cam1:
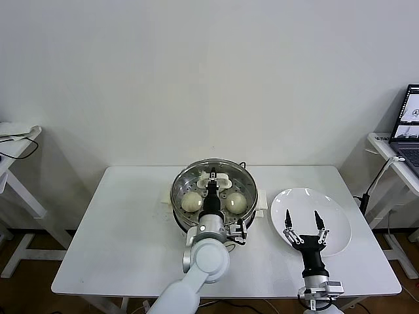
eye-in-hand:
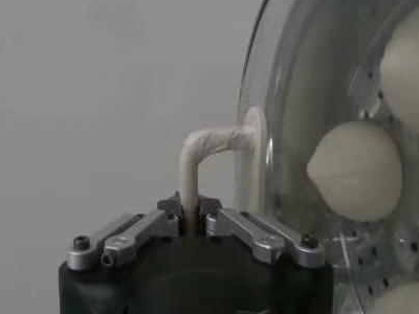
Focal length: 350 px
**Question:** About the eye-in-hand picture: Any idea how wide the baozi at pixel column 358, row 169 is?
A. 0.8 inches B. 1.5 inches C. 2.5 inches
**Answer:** C

